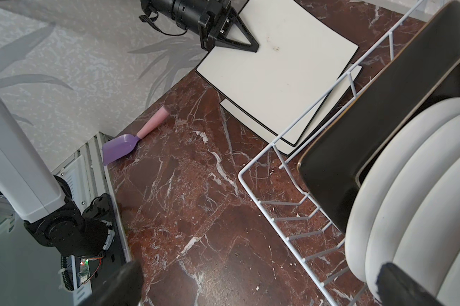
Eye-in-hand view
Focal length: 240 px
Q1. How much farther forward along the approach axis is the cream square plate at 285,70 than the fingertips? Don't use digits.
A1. Thirty-eight centimetres.

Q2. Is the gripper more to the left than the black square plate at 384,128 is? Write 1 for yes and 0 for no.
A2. 1

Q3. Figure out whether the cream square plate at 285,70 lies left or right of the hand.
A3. Right.

